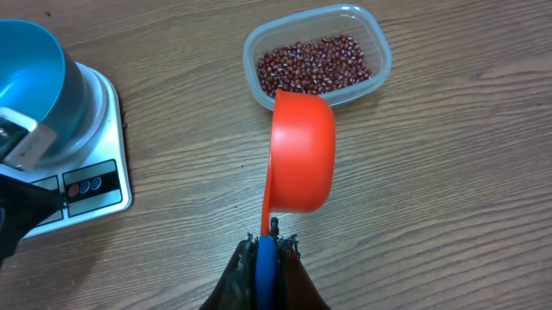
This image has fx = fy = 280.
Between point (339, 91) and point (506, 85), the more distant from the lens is point (506, 85).
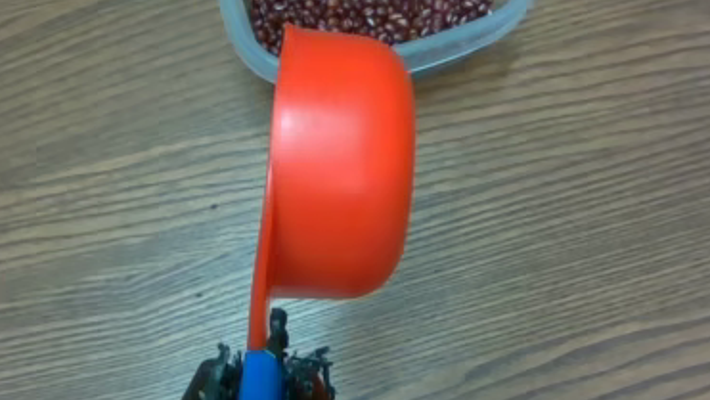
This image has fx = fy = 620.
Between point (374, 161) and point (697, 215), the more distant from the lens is point (697, 215).
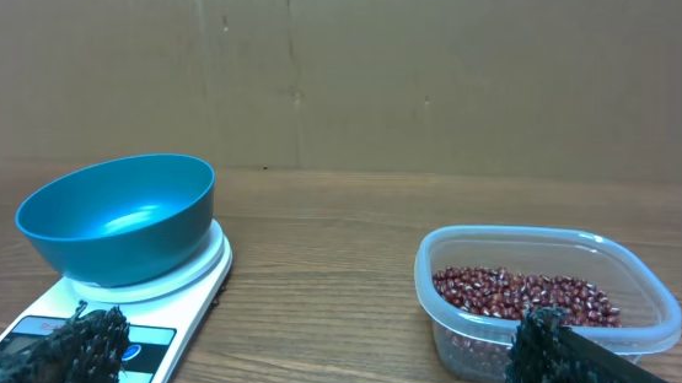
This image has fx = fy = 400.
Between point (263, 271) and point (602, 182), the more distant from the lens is point (602, 182).
